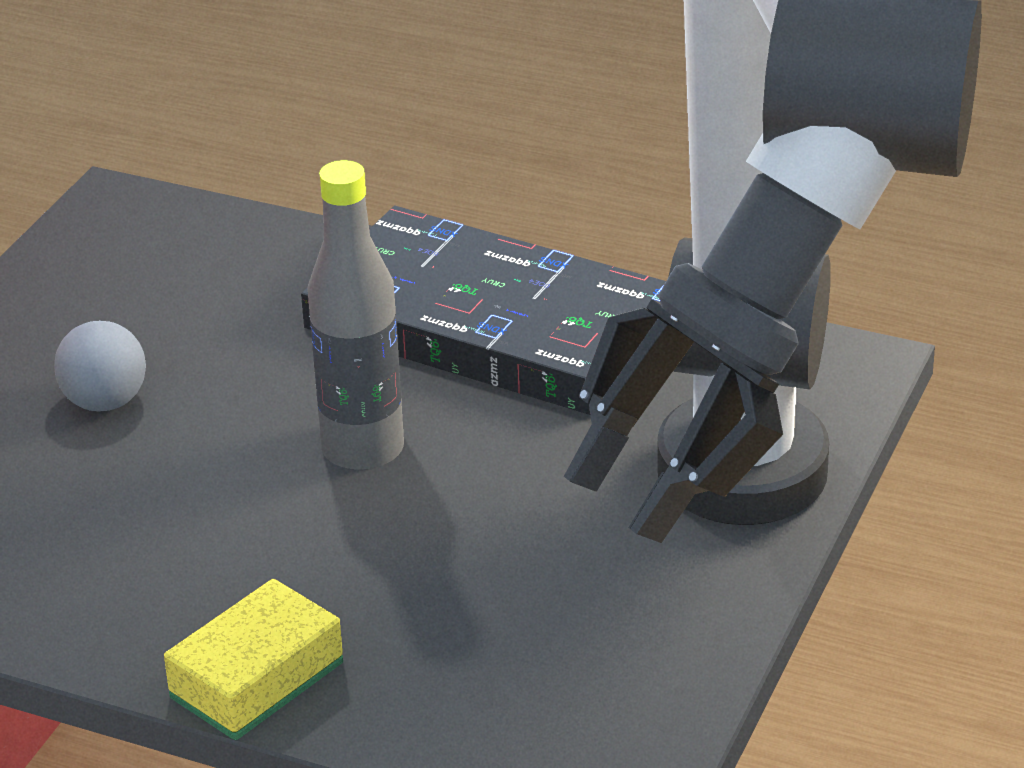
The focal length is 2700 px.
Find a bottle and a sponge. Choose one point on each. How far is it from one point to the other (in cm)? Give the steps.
Bottle: pixel (354, 331), depth ≈ 185.9 cm
Sponge: pixel (254, 658), depth ≈ 171.4 cm
Difference in the image plane ≈ 21.8 cm
Depth difference = 185.9 - 171.4 = 14.5 cm
Distance = √(difference in the image plane² + depth difference²) = √(21.8² + 14.5²) = 26.2 cm
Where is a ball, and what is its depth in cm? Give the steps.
Pixel: (99, 366)
Opposite edges: (54, 366), (145, 366)
Size in the image = 145 - 54 = 91 px
Real size ≈ 6.6 cm
Depth = focal length × real size / size in the image = 2700 × 6.6 / 91 = 195.8 cm
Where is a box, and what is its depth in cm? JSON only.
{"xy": [500, 305], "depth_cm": 203.3}
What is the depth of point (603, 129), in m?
3.628
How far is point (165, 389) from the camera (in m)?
2.015
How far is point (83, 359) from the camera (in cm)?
195.2
